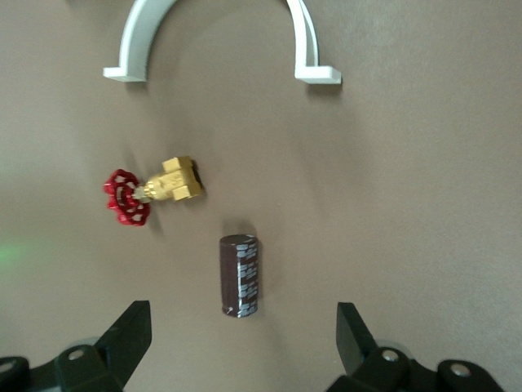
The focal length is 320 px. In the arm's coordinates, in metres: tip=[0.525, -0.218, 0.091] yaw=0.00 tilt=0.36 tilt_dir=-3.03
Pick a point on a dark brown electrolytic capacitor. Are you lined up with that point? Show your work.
Dark brown electrolytic capacitor: at (238, 249)
Going straight down, the gripper lands at: (294, 261)
Gap right in the image ≈ -0.035 m
Gap up in the image ≈ 0.014 m
Image right, in the arm's axes = (cos(yaw), sin(yaw)) = (cos(0.00), sin(0.00)) = (1.000, 0.000)
Image up, in the arm's axes = (-sin(yaw), cos(yaw)) = (0.000, 1.000)
Move = gap right × image right + gap up × image up = -0.035 × (1.000, 0.000) + 0.014 × (0.000, 1.000) = (-0.035, 0.014) m
Target = tip + move = (0.525, -0.218) + (-0.035, 0.014) = (0.490, -0.204) m
Distance to move = √((-0.035)² + 0.014²) = 0.038 m
Lined up (within 0.02 m)? 0.038 ≥ 0.02, so no
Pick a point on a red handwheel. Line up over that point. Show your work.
Red handwheel: at (133, 212)
Going straight down, the gripper lands at: (294, 261)
Gap right in the image ≈ -0.137 m
Gap up in the image ≈ 0.039 m
Image right, in the arm's axes = (cos(yaw), sin(yaw)) = (cos(0.00), sin(0.00)) = (1.000, 0.000)
Image up, in the arm's axes = (-sin(yaw), cos(yaw)) = (0.000, 1.000)
Move = gap right × image right + gap up × image up = -0.137 × (1.000, 0.000) + 0.039 × (0.000, 1.000) = (-0.137, 0.039) m
Target = tip + move = (0.525, -0.218) + (-0.137, 0.039) = (0.388, -0.179) m
Distance to move = √((-0.137)² + 0.039²) = 0.142 m
Lined up before the move (within 0.02 m)? 0.142 ≥ 0.02, so no
